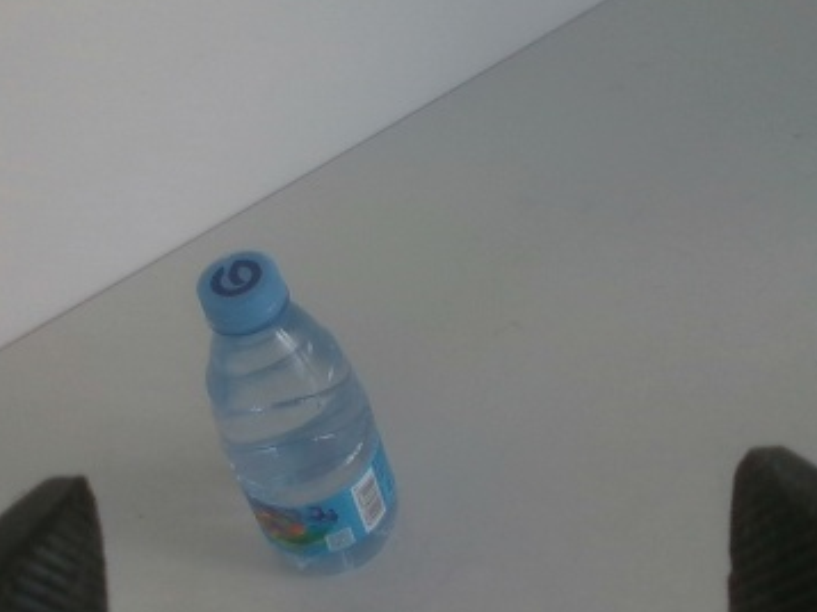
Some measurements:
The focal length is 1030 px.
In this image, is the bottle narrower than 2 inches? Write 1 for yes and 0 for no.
0
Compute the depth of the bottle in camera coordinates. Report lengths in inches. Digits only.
16.4
